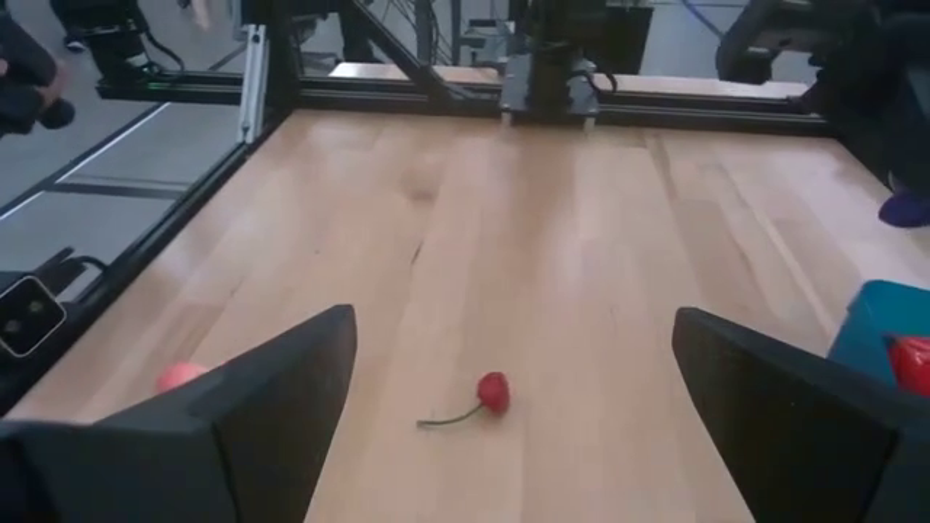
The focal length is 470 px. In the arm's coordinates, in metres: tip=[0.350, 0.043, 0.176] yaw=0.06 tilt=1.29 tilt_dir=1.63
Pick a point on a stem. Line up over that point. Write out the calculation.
Stem: at (425, 422)
Where the gripper would land: below the image
Error right in the image ≈ -0.034 m
Error up in the image ≈ 0.098 m
Image right, in the arm's axes = (cos(yaw), sin(yaw)) = (cos(0.06), sin(0.06)) = (0.998, 0.060)
Image up, in the arm's axes = (-sin(yaw), cos(yaw)) = (-0.060, 0.998)
Move = error right × image right + error up × image up = -0.034 × (0.998, 0.060) + 0.098 × (-0.060, 0.998) = (-0.040, 0.096) m
New position = tip + move = (0.350, 0.043) + (-0.040, 0.096) = (0.310, 0.139) m
Length of the move = √((-0.040)² + 0.096²) = 0.104 m
Lined up before the move (within 0.02 m)? 0.104 ≥ 0.02, so no
